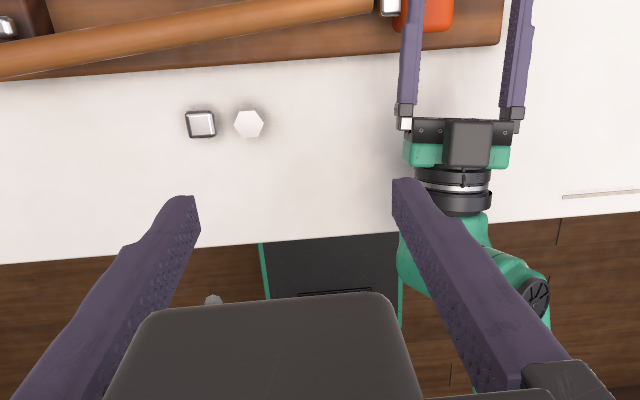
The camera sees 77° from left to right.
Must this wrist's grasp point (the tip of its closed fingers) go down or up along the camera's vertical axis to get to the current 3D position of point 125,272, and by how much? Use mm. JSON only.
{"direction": "down", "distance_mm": 19}

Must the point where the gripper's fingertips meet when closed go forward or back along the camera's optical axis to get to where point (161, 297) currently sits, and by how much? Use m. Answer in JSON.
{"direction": "back", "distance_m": 0.047}

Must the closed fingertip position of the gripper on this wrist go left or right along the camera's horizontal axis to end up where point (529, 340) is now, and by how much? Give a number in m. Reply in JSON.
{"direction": "right", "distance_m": 0.053}

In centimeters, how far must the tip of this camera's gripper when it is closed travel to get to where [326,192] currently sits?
28.7

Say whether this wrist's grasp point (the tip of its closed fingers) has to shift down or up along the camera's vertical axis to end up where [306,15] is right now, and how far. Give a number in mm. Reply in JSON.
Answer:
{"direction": "up", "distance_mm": 158}

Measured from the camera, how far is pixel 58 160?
42.4 cm

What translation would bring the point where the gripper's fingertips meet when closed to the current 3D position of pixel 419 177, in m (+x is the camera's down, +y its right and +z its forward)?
(-0.021, 0.095, 0.173)

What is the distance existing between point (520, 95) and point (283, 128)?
0.733ft

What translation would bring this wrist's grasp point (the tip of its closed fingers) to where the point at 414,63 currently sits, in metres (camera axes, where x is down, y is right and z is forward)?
(-0.111, 0.086, 0.153)

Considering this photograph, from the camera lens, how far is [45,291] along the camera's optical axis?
1.378 meters

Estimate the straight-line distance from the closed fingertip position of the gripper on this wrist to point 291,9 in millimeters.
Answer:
231

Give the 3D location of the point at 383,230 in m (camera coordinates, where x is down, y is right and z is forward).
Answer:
(0.036, 0.076, 0.479)

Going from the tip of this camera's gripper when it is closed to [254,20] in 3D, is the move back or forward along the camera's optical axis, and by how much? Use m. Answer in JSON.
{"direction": "forward", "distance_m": 0.165}

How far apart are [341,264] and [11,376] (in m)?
1.390

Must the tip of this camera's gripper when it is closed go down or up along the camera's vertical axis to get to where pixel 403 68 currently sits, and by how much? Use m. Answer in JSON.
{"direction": "up", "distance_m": 0.108}

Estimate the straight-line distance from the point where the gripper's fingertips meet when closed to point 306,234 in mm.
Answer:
310

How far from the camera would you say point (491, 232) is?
1.376 metres

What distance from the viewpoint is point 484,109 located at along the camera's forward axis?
1.396 feet

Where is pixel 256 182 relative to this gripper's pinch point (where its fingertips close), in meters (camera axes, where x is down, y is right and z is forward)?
(-0.021, -0.060, 0.277)

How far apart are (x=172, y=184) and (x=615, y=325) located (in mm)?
1824
